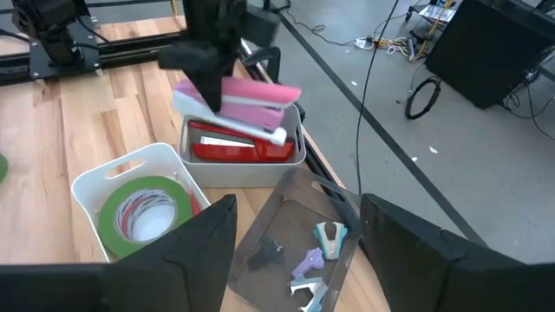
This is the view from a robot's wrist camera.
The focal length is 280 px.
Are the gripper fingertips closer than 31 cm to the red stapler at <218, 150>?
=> No.
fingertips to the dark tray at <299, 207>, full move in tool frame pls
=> Right by 2.9 cm, down by 18.9 cm, forward by 31.6 cm.
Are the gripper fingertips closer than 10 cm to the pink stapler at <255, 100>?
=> No.
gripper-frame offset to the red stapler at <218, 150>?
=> Left by 10.8 cm, down by 10.2 cm, forward by 35.9 cm.
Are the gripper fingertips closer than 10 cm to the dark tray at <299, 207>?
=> No.
